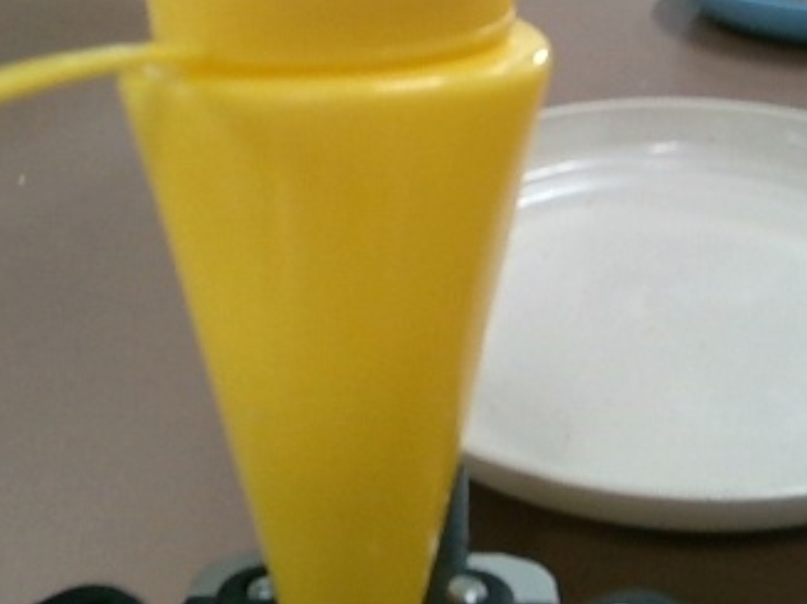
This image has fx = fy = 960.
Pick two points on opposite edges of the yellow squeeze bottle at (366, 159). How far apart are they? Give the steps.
True span ≈ 3.9 cm
Edge pixels: (164, 218), (537, 111)
Span in the image = √((537 - 164)² + (218 - 111)²) = 388 px
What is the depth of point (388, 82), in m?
0.09
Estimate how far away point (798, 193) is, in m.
0.31
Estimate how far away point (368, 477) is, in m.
0.10
